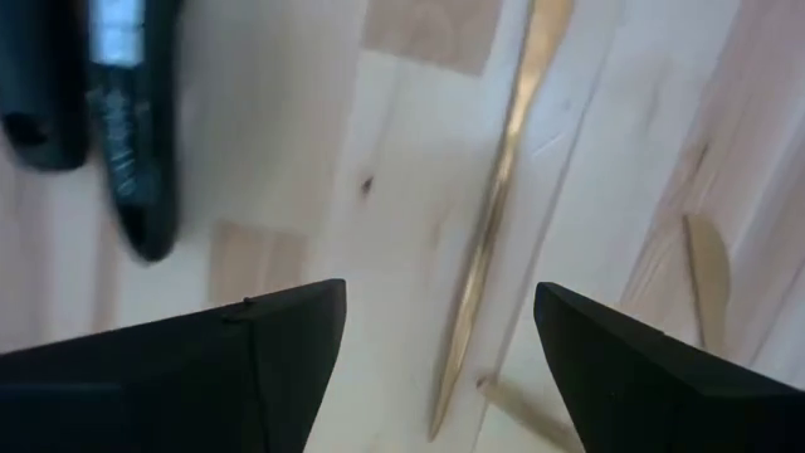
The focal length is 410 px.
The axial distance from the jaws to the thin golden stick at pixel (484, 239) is 6.1 cm.
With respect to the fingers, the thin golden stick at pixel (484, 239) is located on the right.
